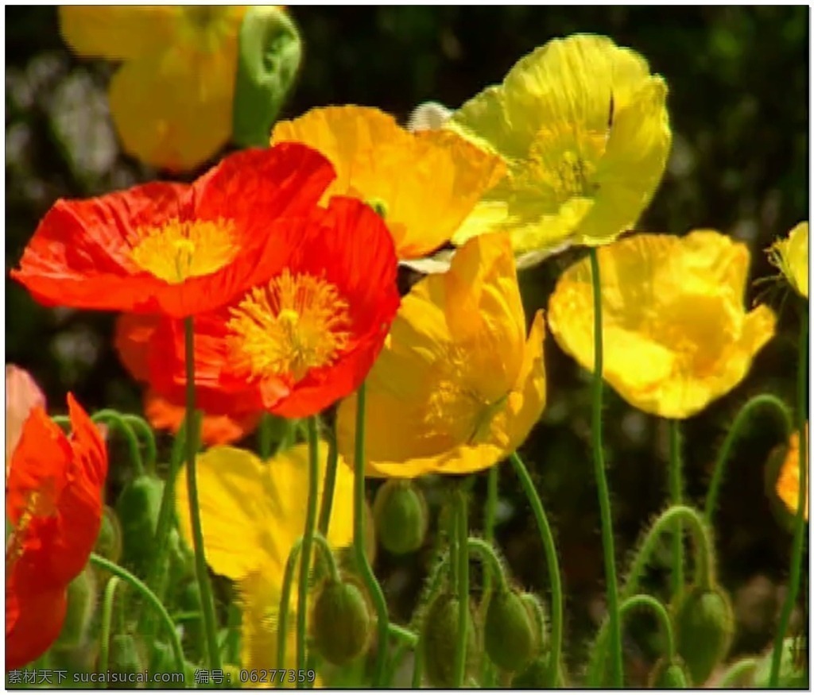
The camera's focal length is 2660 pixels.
Question: Please give distance of the red poppy flower seen at x=175, y=236 from the flower center seen at x=288, y=326. (Unit: inches) Tell me briefly.
Answer: approx 1.6 inches

Question: Please give distance of the green flower stem seen at x=602, y=478 from the green seed pod seen at x=703, y=630. (Unit: inches) Tell me briefly.
Answer: approx 2.6 inches

Question: narrower than 1.3 inches, the green seed pod seen at x=703, y=630?
Answer: yes

Question: Edge to edge, how wide is the flower center seen at x=288, y=326 (inches)? Tell me briefly.
Answer: roughly 1.3 inches

Question: From the image, estimate how long the green seed pod seen at x=703, y=630 really is. (Unit: inches) Tell me briefly.
Answer: Somewhere around 1.0 inches.

Question: I'd like the real length of the red poppy flower seen at x=175, y=236, please. (Unit: inches) Tell me briefly.
Answer: 3.2 inches, roughly.

